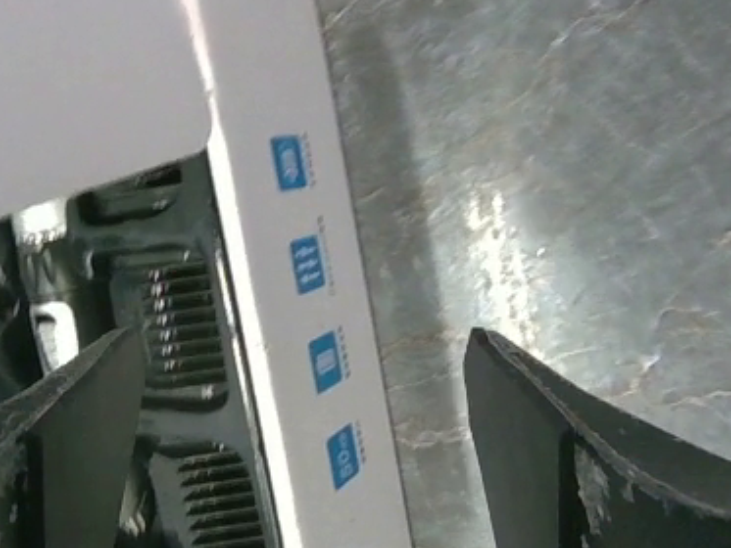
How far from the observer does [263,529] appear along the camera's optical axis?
22.3 centimetres

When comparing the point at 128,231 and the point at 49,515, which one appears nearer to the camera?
the point at 49,515

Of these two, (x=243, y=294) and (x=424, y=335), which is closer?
(x=243, y=294)

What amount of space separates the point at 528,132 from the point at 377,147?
0.05 meters

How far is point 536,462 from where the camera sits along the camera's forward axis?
0.348 feet

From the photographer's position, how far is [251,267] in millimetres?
202

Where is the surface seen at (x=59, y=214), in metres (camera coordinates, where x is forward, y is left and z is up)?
(0.246, 0.101, 0.020)

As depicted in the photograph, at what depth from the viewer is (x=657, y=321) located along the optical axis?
0.690 ft

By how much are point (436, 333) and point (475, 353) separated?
0.10 m

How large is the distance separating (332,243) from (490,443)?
0.12 meters

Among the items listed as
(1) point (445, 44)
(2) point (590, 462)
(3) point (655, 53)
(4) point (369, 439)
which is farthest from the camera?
(4) point (369, 439)

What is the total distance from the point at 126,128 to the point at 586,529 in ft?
0.40

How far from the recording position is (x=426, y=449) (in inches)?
10.00

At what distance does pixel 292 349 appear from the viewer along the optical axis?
0.699 feet

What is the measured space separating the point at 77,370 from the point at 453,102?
0.15 m

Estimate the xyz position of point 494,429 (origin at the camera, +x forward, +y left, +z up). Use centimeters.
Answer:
(13.0, -2.1, -2.6)

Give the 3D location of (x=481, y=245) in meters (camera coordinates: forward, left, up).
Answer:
(0.231, -0.034, 0.009)

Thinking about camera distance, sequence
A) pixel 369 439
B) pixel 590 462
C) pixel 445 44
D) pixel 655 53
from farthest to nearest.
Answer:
pixel 369 439
pixel 445 44
pixel 655 53
pixel 590 462

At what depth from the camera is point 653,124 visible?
20.1cm

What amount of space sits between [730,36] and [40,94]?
160 mm

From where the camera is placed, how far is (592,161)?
0.21 metres

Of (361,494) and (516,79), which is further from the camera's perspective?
(361,494)

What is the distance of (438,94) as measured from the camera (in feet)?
0.75
